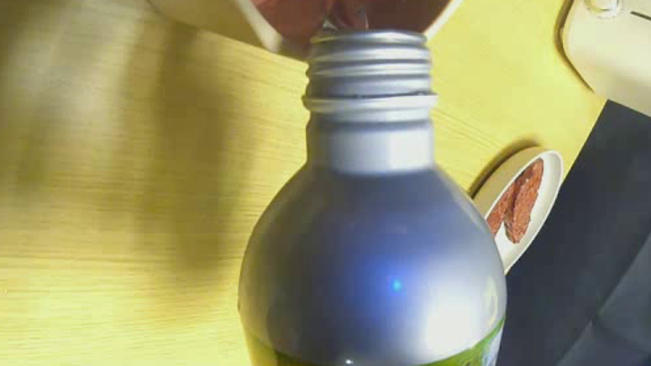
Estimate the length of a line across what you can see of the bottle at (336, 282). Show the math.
Real size ≈ 5.8 cm
Opposite edges: (243, 264), (503, 315)
Apparent size = √((503 - 243)² + (315 - 264)²) = 265 px
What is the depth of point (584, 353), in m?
0.662
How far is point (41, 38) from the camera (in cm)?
12.6
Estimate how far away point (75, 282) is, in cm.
19.8
